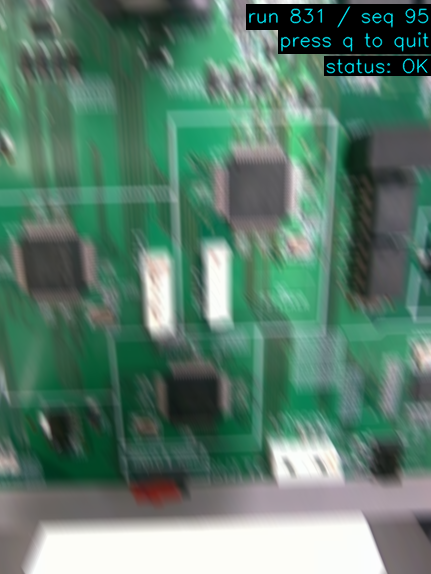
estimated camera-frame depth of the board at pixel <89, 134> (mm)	54
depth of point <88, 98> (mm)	53
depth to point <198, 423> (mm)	67
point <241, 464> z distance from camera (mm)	70
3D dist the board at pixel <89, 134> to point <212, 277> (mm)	29
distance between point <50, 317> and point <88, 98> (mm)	36
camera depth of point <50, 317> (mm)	61
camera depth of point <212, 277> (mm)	57
